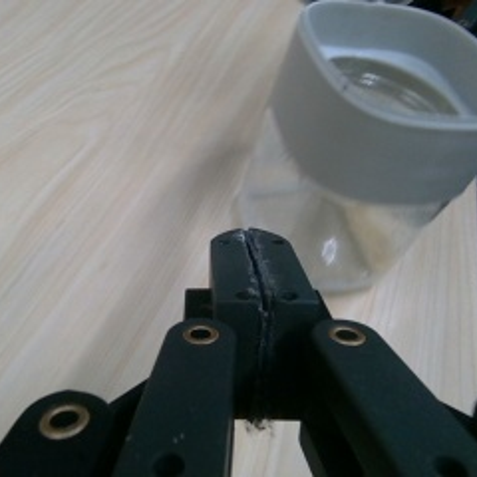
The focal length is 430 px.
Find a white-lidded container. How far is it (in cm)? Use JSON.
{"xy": [402, 128], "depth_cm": 12.5}
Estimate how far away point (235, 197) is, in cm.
23.9
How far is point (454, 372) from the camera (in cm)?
19.4
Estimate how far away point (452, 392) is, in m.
0.188
